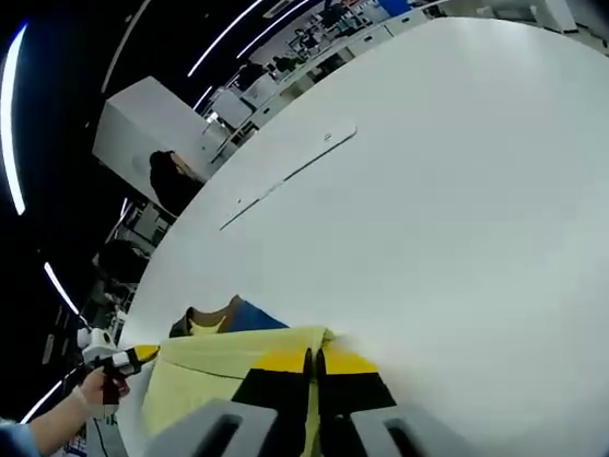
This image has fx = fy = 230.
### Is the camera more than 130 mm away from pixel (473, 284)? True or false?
false

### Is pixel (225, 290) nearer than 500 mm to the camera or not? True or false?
true

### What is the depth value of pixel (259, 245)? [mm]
Somewhere near 256 mm.

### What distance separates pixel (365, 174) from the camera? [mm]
Roughly 195 mm from the viewpoint.

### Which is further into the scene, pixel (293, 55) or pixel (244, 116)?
Pixel (293, 55) is the farther one.

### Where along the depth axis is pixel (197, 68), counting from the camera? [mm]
Somewhere near 3567 mm.

